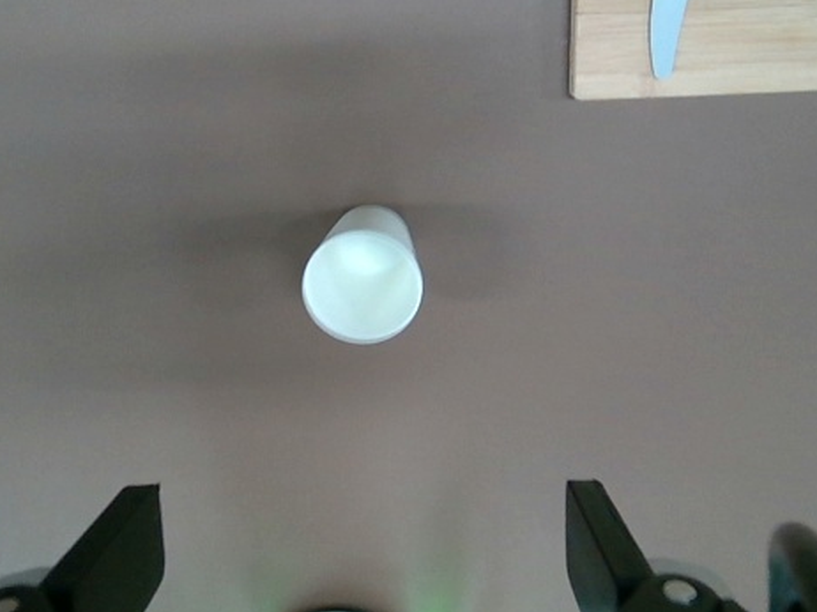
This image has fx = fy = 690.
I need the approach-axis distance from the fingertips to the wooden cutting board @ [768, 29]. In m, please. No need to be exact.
About 0.29 m.
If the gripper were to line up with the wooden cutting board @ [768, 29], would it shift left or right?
Right, as far as I can tell.
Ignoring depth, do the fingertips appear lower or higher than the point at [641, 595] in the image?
The fingertips are higher in the image.
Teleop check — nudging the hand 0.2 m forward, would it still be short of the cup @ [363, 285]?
yes
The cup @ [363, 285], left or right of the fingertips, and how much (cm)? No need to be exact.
2 cm left, more or less.
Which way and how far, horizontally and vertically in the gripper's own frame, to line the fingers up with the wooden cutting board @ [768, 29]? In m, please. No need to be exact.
It's 0.24 m right and 0.16 m up in the gripper's frame.
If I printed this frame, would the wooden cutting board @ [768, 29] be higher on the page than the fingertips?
Yes.
